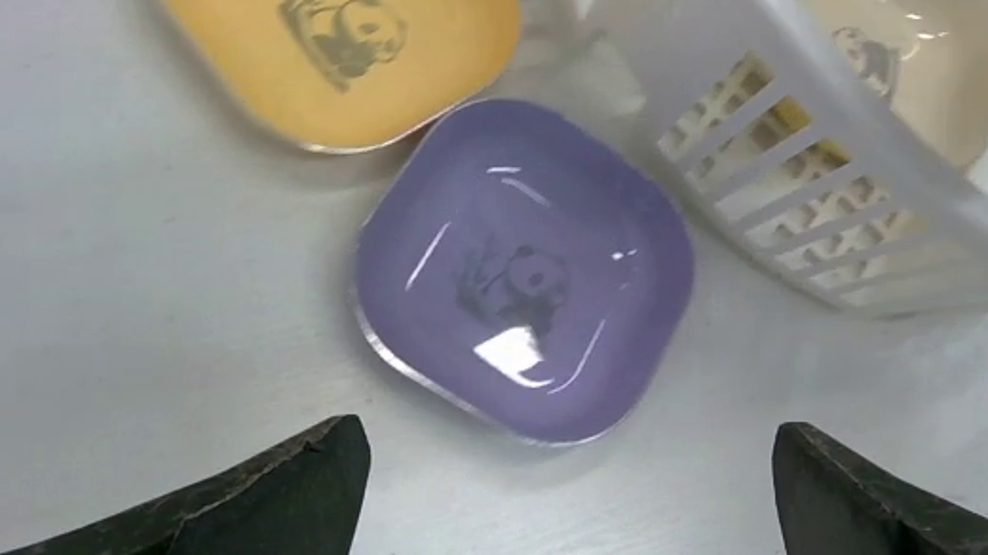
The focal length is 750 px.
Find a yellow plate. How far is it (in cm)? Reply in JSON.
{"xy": [348, 18], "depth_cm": 35.5}
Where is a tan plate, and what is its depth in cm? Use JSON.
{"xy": [909, 18], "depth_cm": 45.4}
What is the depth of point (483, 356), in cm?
35.3
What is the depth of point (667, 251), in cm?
37.3
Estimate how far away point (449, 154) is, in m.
0.343
